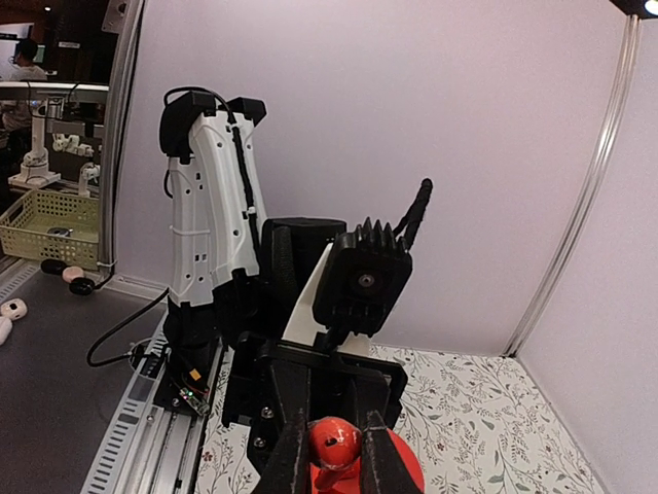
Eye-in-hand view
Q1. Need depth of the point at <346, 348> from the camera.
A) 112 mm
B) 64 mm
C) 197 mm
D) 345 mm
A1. C) 197 mm

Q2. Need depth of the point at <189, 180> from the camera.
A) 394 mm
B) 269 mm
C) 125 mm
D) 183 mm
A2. A) 394 mm

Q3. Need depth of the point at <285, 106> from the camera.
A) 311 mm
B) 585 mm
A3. B) 585 mm

